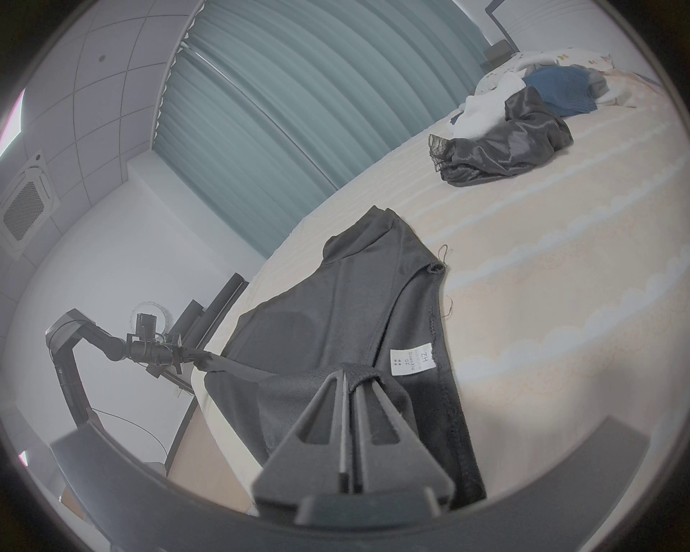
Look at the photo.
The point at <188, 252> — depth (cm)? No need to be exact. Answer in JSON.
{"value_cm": 194}

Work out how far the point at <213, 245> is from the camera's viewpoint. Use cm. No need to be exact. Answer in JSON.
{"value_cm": 214}

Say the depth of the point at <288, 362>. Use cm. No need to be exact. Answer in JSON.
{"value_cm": 22}

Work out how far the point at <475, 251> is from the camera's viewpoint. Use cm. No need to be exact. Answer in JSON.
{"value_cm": 15}

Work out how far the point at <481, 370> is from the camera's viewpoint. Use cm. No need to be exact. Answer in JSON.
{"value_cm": 9}

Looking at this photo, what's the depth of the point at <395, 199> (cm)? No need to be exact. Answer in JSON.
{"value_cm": 38}

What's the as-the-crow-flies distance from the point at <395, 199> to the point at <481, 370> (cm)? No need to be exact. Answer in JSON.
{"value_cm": 36}

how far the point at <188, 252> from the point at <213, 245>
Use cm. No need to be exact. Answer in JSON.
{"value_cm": 34}

